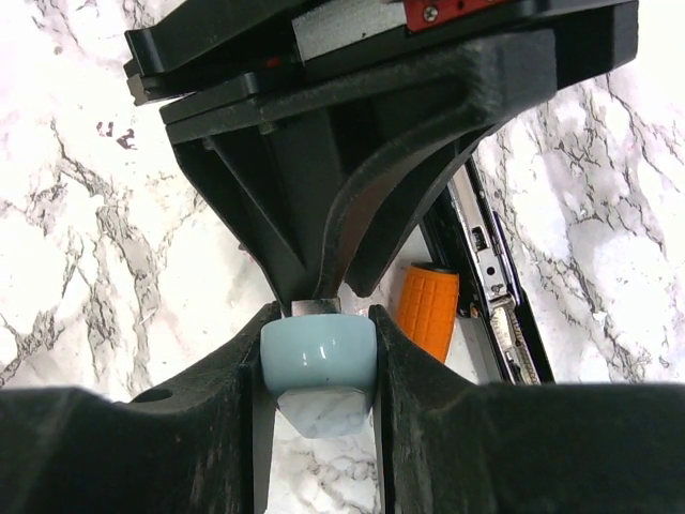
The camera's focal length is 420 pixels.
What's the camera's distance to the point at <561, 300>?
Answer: I'd say 220 mm.
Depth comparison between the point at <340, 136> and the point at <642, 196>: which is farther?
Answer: The farther one is the point at <642, 196>.
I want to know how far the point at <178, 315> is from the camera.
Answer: 205 mm, roughly.
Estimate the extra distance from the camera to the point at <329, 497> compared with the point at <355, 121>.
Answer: It's 122 mm farther away.
